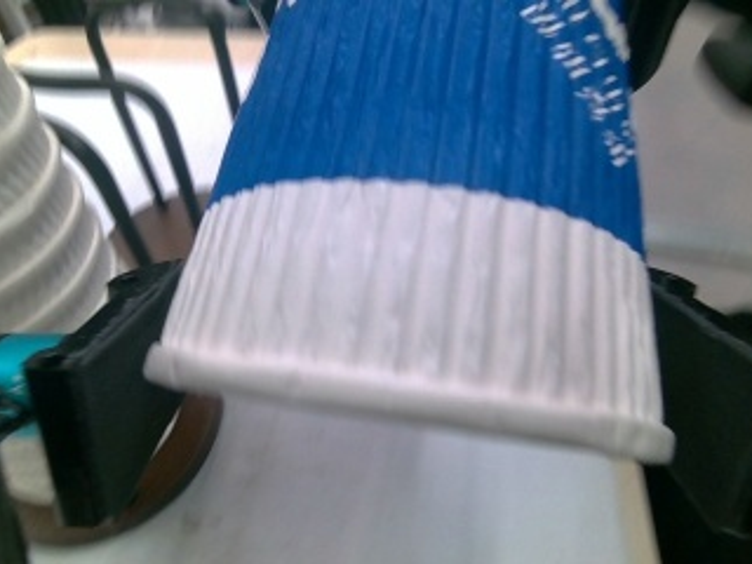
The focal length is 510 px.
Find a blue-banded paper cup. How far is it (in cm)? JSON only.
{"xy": [417, 287], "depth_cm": 6.3}
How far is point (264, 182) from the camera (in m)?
0.071
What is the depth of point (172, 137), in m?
0.189
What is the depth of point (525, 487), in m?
0.202
